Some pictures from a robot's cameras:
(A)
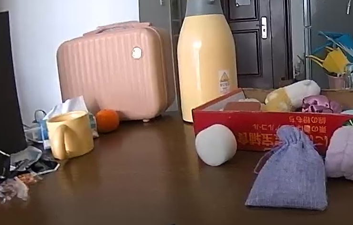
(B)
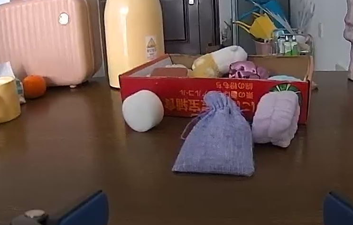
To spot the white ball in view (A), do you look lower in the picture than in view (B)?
yes
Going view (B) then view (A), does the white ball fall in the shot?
yes
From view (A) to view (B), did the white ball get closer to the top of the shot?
yes
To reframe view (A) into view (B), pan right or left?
right
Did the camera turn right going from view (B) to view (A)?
no
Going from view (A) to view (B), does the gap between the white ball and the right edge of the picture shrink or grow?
grow
